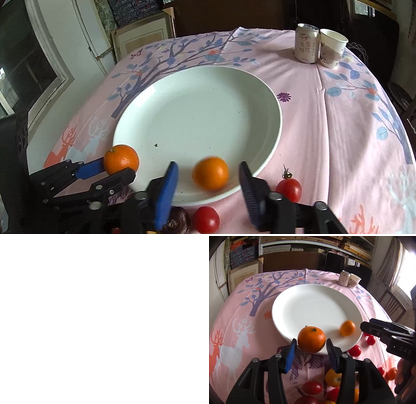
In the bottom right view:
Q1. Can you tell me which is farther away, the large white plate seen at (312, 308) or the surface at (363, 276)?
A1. The surface at (363, 276).

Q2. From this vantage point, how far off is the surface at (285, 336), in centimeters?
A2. 13.7 centimeters.

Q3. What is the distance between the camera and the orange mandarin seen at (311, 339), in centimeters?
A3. 9.8 centimeters.

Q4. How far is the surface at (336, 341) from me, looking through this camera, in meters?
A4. 0.177 meters.

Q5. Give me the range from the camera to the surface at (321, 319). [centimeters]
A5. 21.8 centimeters.

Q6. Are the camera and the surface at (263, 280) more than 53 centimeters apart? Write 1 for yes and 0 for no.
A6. 0

